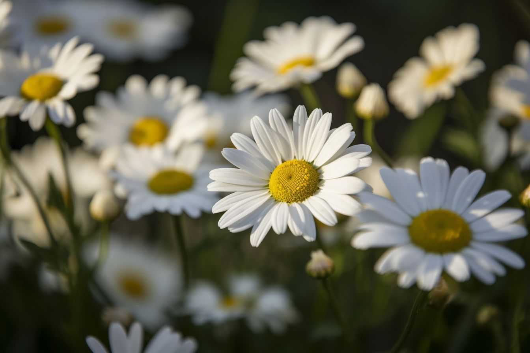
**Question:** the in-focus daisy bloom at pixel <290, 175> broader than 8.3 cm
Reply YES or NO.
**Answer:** NO

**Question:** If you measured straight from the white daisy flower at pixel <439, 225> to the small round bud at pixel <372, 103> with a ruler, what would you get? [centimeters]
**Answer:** 5.8 cm

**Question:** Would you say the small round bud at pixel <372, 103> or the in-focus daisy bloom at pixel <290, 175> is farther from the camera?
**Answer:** the small round bud

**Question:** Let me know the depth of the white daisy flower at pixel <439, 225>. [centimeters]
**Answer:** 19.4 cm

